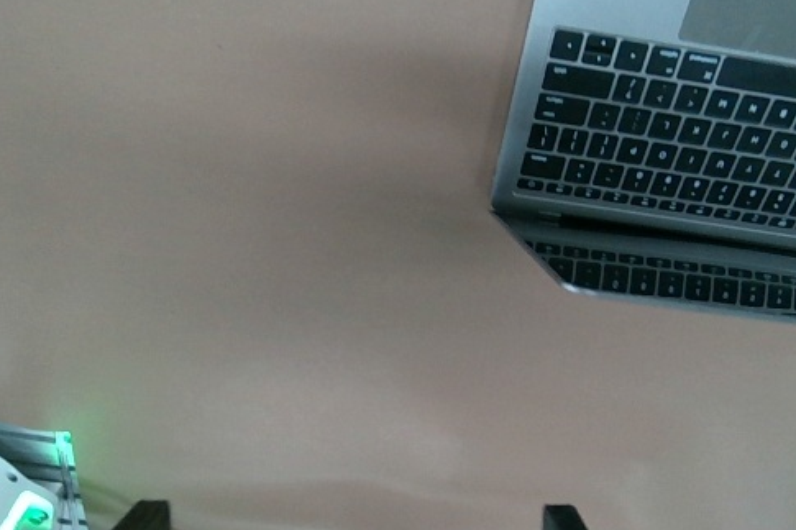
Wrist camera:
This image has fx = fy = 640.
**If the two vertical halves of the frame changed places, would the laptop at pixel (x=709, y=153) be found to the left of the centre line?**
yes

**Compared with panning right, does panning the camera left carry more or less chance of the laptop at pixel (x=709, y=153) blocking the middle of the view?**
less

